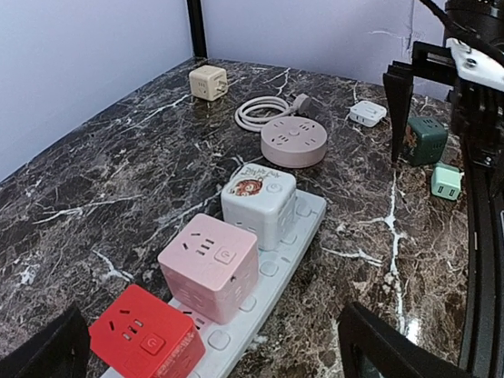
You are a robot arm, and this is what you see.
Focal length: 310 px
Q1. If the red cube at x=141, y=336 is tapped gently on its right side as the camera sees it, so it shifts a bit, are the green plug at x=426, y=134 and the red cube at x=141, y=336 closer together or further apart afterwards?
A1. further apart

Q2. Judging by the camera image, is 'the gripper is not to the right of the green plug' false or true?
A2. true

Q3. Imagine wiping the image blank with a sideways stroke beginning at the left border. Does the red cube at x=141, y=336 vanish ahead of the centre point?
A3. yes

